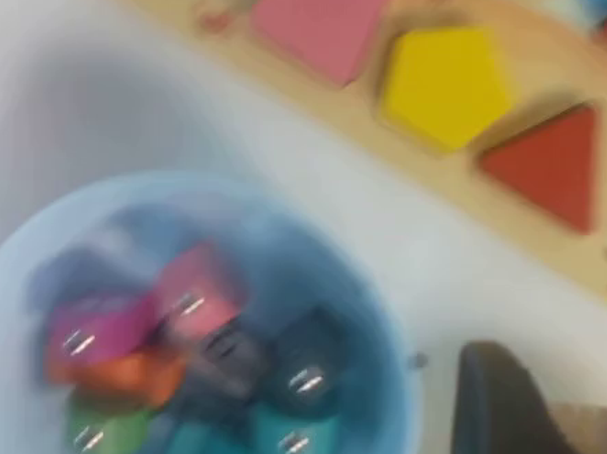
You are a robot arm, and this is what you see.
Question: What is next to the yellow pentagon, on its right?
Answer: A red triangle

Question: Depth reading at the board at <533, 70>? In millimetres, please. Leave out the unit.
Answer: 239

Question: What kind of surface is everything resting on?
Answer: It is a plain, whitish surface.

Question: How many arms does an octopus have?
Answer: An octopus has eight arms.

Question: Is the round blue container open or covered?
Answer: Open

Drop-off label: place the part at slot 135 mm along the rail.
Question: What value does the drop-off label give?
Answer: 135 mm

